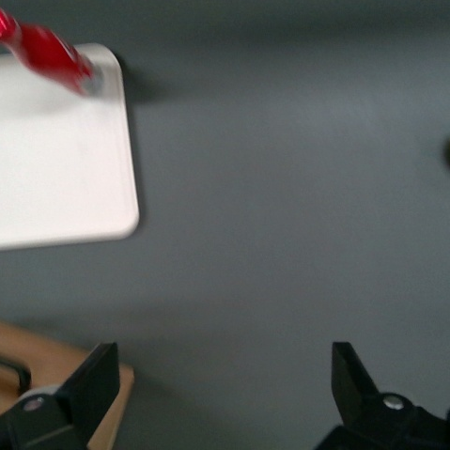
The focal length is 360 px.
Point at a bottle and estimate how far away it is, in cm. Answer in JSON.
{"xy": [39, 50], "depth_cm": 37.7}
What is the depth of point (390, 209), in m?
0.533
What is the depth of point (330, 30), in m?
0.508
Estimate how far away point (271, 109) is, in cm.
52.1
